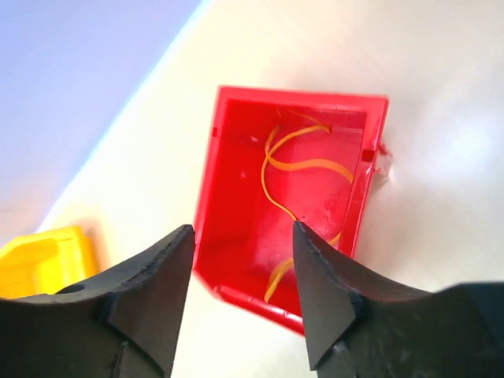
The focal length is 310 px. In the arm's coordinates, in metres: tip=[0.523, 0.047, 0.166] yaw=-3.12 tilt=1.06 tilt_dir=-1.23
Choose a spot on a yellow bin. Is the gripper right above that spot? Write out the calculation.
Yellow bin: at (41, 263)
Where the gripper would land: (325, 227)
Gap right in the image ≈ -0.424 m
Gap up in the image ≈ -0.050 m
Image right, in the arm's axes = (cos(yaw), sin(yaw)) = (cos(-3.12), sin(-3.12)) = (-1.000, -0.022)
Image up, in the arm's axes = (-sin(yaw), cos(yaw)) = (0.022, -1.000)
Move = gap right · image right + gap up · image up = -0.424 · (-1.000, -0.022) + (-0.050) · (0.022, -1.000) = (0.423, 0.059) m
Goal = tip + move = (0.523, 0.047) + (0.423, 0.059) = (0.946, 0.106) m
Length of the move = √(0.423² + 0.059²) = 0.427 m
Lined up (within 0.02 m)? 0.427 ≥ 0.02, so no
